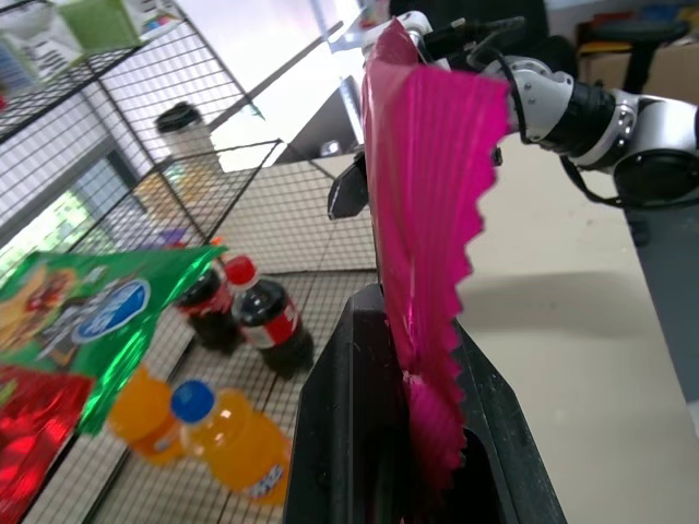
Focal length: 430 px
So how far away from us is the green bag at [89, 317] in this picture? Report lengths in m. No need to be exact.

0.27m

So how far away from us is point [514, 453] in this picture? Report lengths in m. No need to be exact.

0.06m

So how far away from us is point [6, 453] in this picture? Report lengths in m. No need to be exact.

0.20m

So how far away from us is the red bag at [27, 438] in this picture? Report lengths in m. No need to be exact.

0.21m

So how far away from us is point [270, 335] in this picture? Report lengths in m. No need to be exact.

0.42m

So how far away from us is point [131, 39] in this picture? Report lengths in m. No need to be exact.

0.34m

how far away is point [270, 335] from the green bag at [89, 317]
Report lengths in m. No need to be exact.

0.18m

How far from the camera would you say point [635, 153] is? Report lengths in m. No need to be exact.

0.34m

